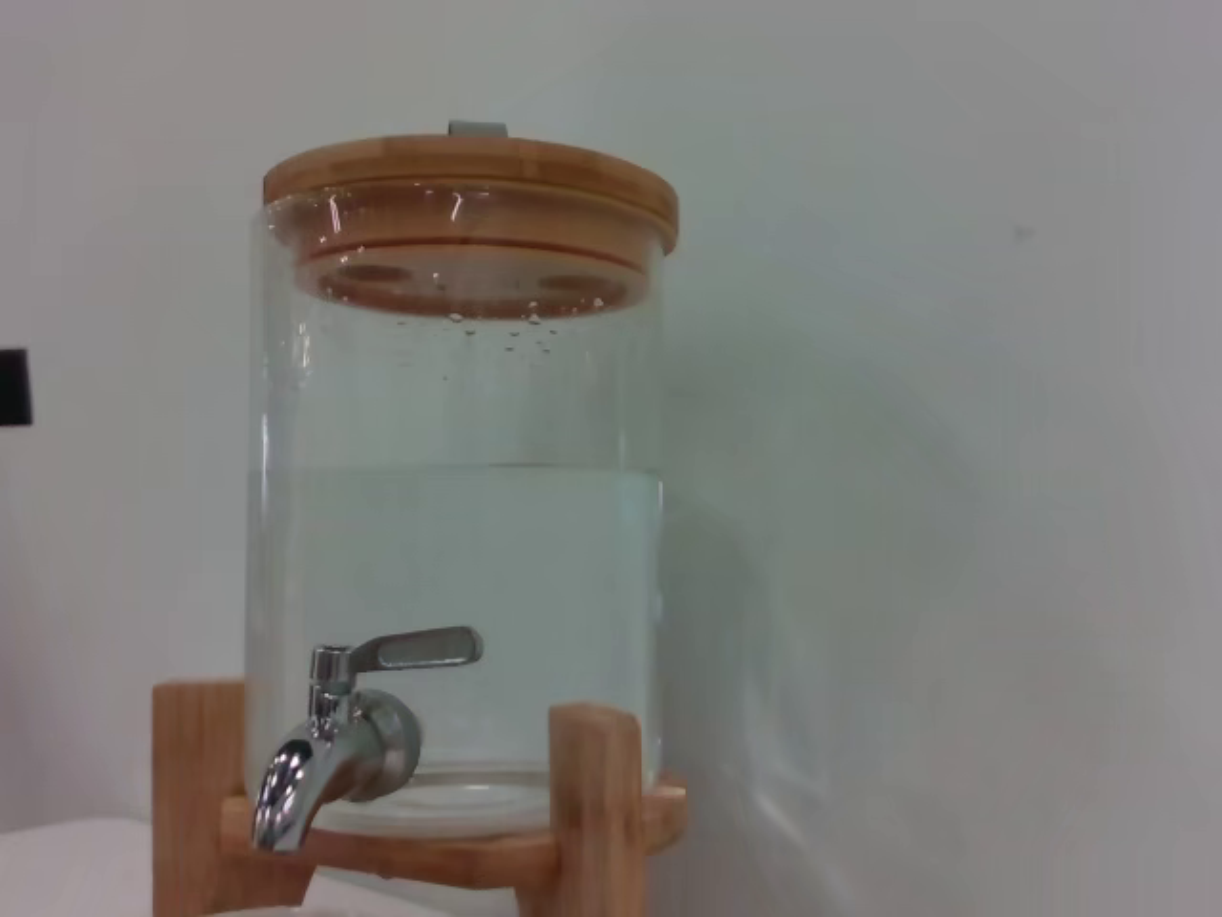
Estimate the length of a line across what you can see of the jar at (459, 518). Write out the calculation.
Actual size ≈ 21.9 cm
Edges: (453, 834), (467, 137)
Size in the image = sqrt((467 - 453)^2 + (834 - 137)^2) = 697 px
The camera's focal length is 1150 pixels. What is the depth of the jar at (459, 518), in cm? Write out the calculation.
Depth = focal length * actual size / size in the image = 1150 * 21.9 / 697 = 36.1 cm
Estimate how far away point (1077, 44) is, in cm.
43.2
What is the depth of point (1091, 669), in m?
0.42
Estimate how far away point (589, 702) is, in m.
0.37
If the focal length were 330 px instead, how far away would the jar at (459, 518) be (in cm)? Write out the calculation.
Depth = focal length * actual size / size in the image = 330 * 21.9 / 697 = 10.4 cm
